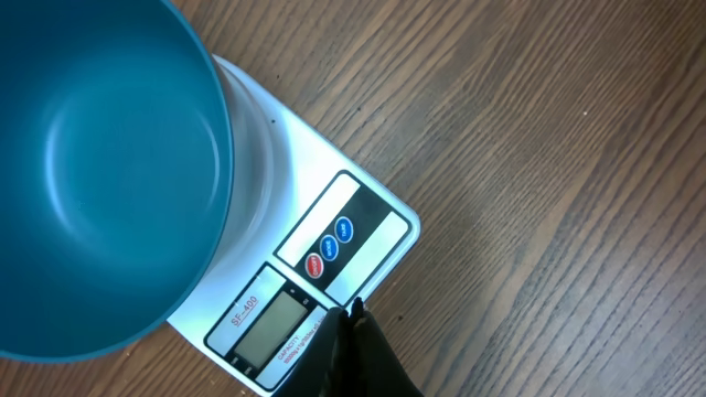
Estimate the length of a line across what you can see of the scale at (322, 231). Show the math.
True size ≈ 15.1 cm
Edges: (172, 323), (323, 138)
Apparent size = √((323 − 172)² + (323 − 138)²) = 239 px
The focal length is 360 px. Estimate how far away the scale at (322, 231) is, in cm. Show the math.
Distance = focal length × true size / apparent size = 360 × 15.1 / 239 = 22.7 cm
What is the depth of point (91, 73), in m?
0.201
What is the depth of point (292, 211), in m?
0.215
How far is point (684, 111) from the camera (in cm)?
21.2
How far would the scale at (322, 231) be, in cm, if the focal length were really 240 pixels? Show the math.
Distance = focal length × true size / apparent size = 240 × 15.1 / 239 = 15.2 cm
